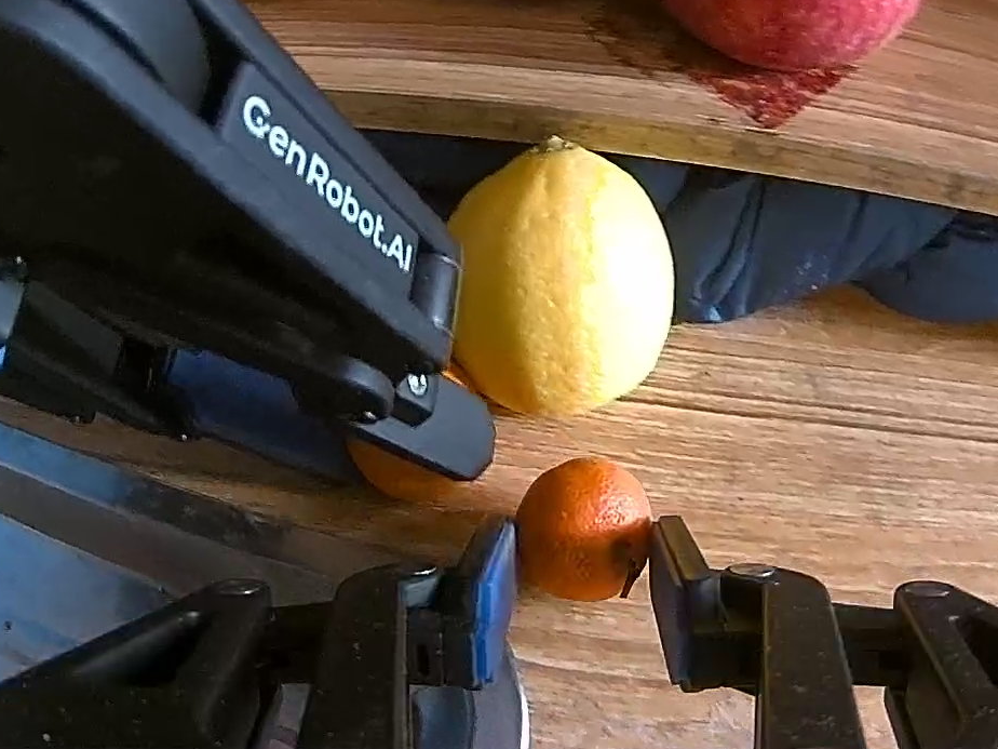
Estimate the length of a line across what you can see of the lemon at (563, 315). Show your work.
True size ≈ 6.1 cm
Opposite edges: (557, 138), (567, 414)
Apparent size = √((567 − 557)² + (414 − 138)²) = 276 px
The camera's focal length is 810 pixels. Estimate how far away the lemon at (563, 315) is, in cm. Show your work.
Distance = focal length × true size ÷ apparent size = 810 × 6.1 ÷ 276 = 17.9 cm
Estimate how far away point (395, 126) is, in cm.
18.4
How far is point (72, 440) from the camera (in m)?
0.187
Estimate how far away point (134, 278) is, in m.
0.086
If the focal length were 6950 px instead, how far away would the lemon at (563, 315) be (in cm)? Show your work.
Distance = focal length × true size ÷ apparent size = 6950 × 6.1 ÷ 276 = 153.6 cm
